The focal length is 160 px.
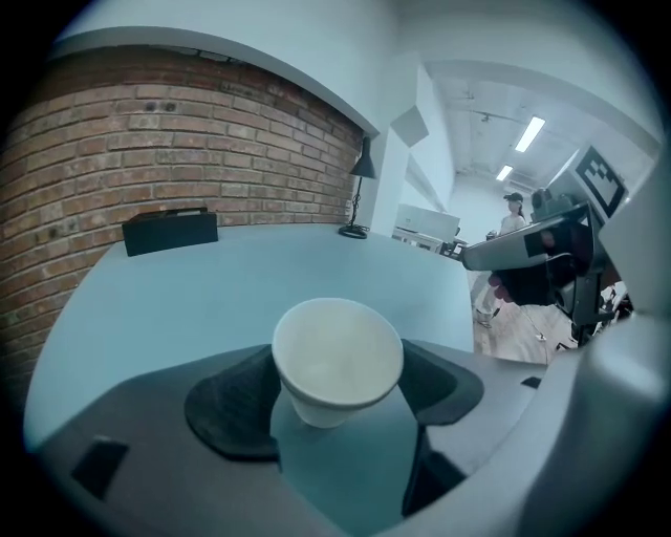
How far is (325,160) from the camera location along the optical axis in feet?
2.622

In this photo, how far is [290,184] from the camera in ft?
2.329

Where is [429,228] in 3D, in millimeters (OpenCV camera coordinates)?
(878, -373, 1380)

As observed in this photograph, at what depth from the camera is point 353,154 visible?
0.937 meters

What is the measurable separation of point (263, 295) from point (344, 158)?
39.42 inches

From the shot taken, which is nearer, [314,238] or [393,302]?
[393,302]

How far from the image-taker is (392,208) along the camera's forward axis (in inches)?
47.52

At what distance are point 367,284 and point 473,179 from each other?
605.2 cm

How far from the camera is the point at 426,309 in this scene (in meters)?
0.263

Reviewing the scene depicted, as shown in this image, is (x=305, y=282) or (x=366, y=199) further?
(x=366, y=199)

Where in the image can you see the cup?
[338, 359]

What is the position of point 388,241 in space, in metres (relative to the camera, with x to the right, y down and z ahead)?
(0.261, -0.130, 0.795)

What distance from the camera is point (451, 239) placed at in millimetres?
1243

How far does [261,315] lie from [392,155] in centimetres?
122.8

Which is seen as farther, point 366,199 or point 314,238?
point 366,199

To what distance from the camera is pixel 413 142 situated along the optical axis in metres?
1.006

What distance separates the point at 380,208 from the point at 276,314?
1.054 meters

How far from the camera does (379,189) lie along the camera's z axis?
96.8cm
